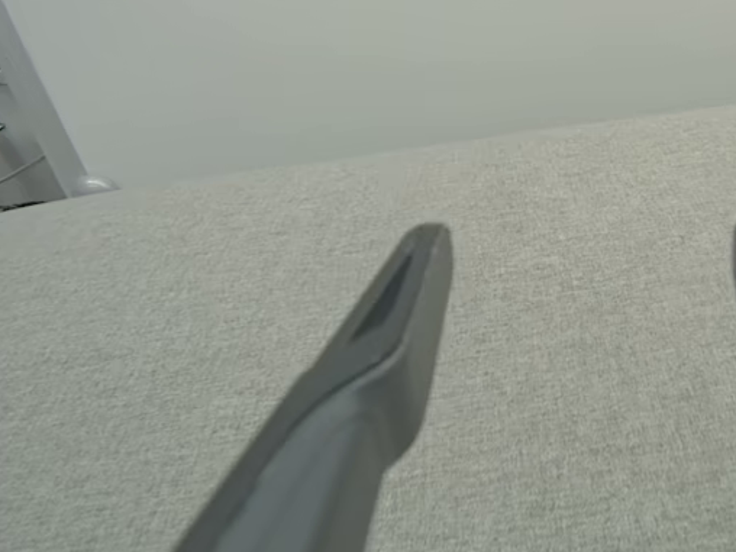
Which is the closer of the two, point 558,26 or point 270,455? Point 270,455
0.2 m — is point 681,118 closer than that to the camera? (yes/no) No
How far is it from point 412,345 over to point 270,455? ~0.020 m
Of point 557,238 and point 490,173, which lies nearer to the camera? Point 557,238
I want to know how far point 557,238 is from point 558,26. ~0.359 m
